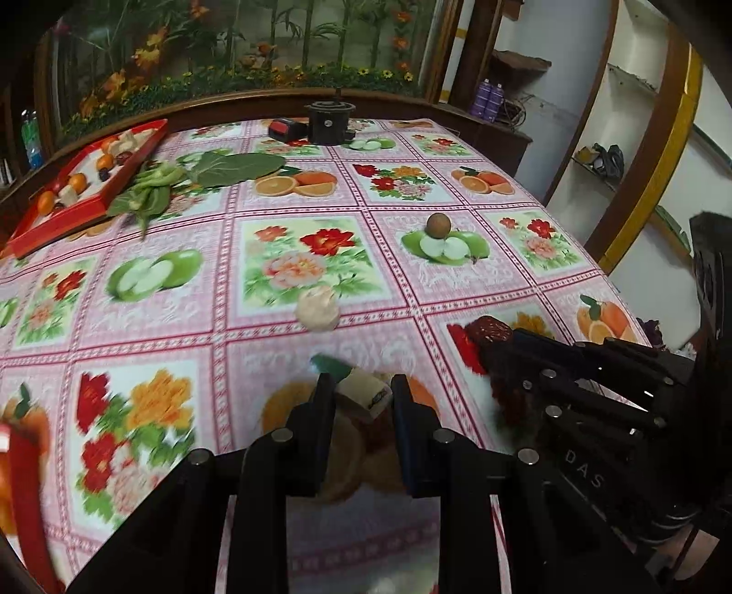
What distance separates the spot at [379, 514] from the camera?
3.7 inches
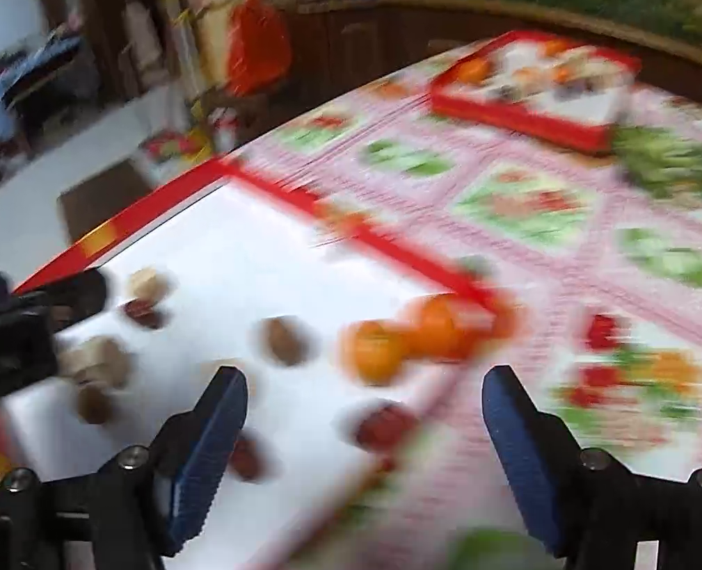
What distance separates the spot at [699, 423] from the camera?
6.1 inches
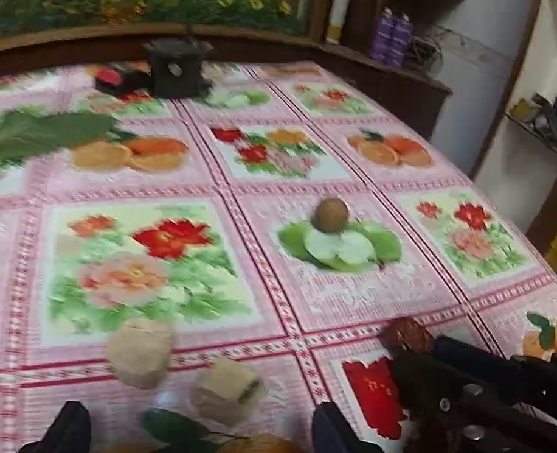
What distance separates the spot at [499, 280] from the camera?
8.6 inches
